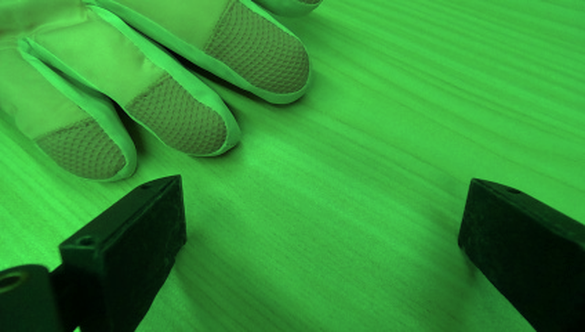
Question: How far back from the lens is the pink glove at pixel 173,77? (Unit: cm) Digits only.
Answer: 9.8

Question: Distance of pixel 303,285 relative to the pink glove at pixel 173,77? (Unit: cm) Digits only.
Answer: 7.9

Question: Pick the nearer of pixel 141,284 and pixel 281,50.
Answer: pixel 141,284

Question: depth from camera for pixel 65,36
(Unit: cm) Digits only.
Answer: 9.8

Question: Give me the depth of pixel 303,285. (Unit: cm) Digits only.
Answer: 9.3

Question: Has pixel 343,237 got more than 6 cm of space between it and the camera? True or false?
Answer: true

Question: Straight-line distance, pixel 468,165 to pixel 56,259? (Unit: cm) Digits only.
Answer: 14.6

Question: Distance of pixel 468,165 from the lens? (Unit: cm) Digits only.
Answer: 11.2

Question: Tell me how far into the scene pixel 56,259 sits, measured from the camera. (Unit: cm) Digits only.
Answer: 9.6

